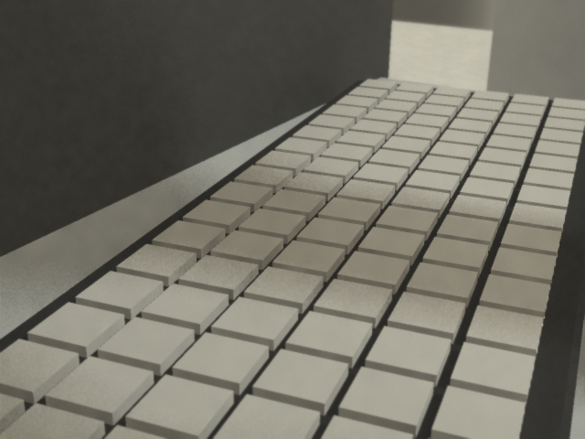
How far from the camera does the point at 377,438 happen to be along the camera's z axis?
157 mm

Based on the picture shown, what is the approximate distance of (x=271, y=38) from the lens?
0.388m

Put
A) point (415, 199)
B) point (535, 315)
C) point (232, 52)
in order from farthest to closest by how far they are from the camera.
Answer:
1. point (232, 52)
2. point (415, 199)
3. point (535, 315)

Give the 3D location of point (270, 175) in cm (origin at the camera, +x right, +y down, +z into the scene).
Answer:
(-0.8, -1.6, 29.4)

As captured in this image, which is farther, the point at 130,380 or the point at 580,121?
the point at 580,121

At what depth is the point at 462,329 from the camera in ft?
0.661

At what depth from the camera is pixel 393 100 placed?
1.302ft

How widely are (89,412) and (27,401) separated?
0.015 m

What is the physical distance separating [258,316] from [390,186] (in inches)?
4.00

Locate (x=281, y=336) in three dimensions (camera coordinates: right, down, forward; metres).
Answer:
(-0.002, 0.028, 0.195)

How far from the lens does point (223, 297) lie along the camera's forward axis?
0.208 metres

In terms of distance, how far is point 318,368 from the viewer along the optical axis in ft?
0.588

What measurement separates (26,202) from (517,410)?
176 millimetres

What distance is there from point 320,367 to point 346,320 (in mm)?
22

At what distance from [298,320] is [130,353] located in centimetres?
4.3

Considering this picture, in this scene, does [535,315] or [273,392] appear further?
[535,315]

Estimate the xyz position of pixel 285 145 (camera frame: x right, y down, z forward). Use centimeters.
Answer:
(-0.3, -2.9, 32.5)

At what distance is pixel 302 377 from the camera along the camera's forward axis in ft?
0.577

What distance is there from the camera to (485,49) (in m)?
4.242

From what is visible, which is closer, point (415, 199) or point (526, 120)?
point (415, 199)

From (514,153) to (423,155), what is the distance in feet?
0.115

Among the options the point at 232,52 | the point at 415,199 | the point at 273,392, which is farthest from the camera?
the point at 232,52

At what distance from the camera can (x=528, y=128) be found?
35.3 centimetres
